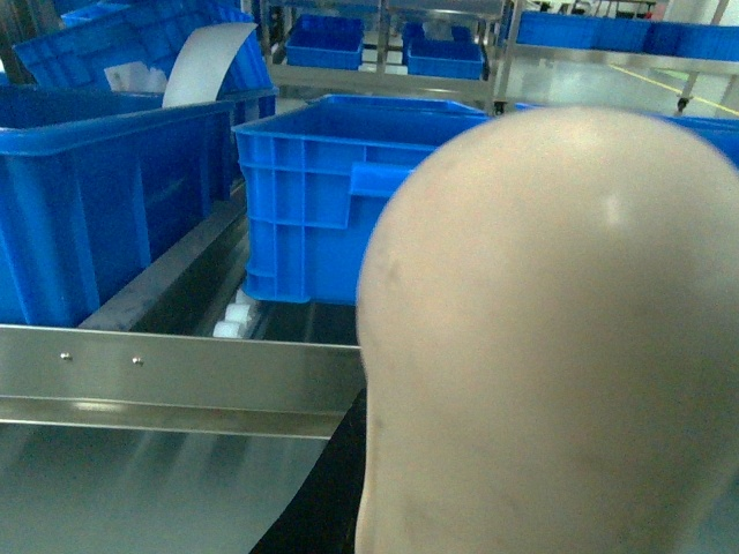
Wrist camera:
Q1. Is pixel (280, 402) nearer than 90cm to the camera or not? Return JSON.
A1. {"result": true}

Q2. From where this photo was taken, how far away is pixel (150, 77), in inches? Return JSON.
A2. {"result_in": 30.3}

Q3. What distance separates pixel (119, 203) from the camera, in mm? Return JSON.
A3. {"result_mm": 403}

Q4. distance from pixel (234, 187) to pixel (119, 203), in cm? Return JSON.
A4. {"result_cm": 35.7}

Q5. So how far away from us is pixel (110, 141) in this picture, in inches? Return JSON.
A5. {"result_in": 14.9}

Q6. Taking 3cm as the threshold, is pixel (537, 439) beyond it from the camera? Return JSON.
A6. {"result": true}

